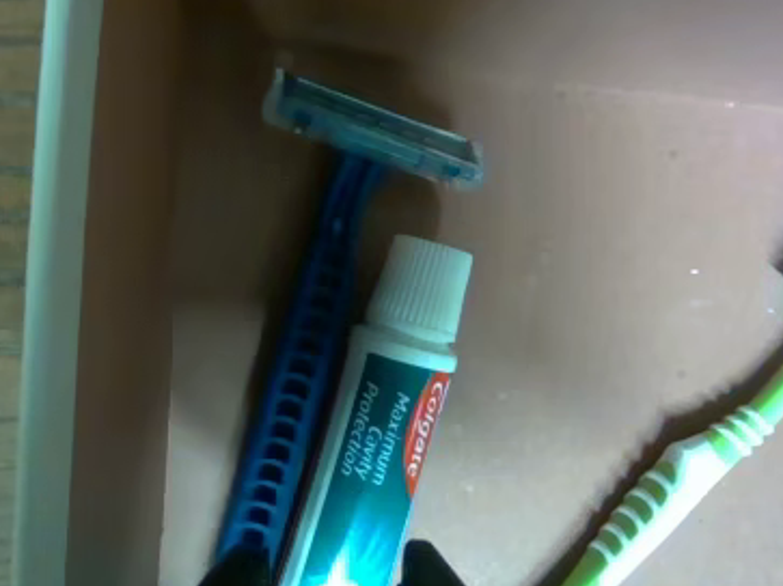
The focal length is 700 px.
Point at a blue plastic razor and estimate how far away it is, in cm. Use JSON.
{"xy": [380, 138], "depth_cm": 13.8}
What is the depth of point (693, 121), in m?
0.153
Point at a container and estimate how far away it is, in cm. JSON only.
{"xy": [687, 82], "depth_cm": 14.9}
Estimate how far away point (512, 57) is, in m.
0.145
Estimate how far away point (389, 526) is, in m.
0.130
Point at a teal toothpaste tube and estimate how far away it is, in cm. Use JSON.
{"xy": [400, 360], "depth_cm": 12.8}
